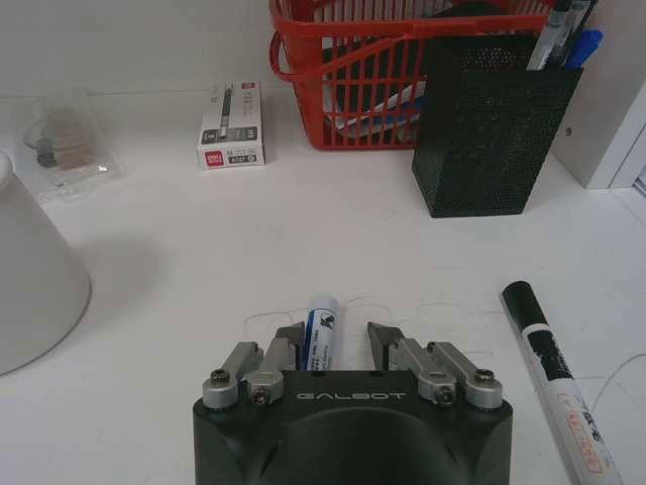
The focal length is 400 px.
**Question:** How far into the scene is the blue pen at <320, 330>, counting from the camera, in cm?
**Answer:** The depth is 20.9 cm.

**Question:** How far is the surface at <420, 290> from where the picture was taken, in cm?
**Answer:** Somewhere near 25.1 cm.

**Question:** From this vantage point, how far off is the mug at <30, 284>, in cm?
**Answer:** Close to 20.2 cm.

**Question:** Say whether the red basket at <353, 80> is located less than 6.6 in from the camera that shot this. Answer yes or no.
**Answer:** No

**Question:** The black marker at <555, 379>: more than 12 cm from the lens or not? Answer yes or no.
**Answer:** Yes

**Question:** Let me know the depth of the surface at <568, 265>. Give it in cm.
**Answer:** Roughly 26.4 cm from the viewpoint.

